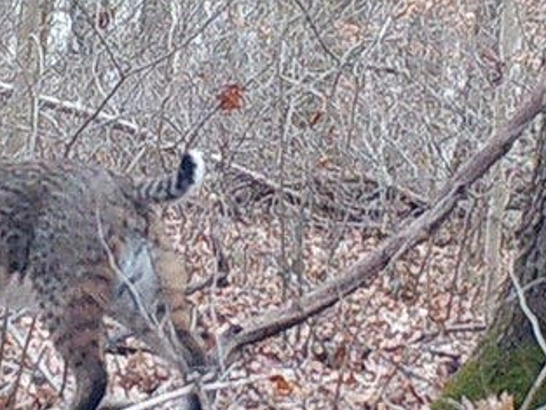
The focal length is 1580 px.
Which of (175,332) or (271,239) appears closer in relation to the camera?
(175,332)

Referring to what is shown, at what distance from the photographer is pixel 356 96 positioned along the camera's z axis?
11098mm

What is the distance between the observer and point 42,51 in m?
12.4

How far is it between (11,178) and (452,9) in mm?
9521

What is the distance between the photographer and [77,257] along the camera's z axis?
252 inches

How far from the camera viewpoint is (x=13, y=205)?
6680mm

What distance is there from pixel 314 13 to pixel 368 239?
1997 mm

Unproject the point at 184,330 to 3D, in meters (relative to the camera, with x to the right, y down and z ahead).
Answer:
(-0.38, 0.54, 6.75)

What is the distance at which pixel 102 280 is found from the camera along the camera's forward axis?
6.41 meters

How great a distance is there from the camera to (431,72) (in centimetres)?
1408

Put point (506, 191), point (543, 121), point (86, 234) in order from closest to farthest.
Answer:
point (86, 234) → point (543, 121) → point (506, 191)

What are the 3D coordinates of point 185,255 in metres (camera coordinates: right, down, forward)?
(-0.56, 0.33, 10.23)

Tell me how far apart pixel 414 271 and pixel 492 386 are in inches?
194

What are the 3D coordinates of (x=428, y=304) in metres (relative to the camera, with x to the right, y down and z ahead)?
(1.08, 0.70, 11.19)

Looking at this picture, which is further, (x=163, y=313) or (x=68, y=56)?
(x=68, y=56)

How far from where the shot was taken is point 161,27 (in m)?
13.9

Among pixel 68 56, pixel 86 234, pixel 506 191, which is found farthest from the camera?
pixel 68 56

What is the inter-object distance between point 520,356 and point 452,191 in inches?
34.9

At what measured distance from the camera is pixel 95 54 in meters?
13.3

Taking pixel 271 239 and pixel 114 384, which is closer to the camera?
pixel 114 384

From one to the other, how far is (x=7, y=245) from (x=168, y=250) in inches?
26.9

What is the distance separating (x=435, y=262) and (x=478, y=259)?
1.03 meters

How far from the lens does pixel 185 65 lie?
43.1 feet
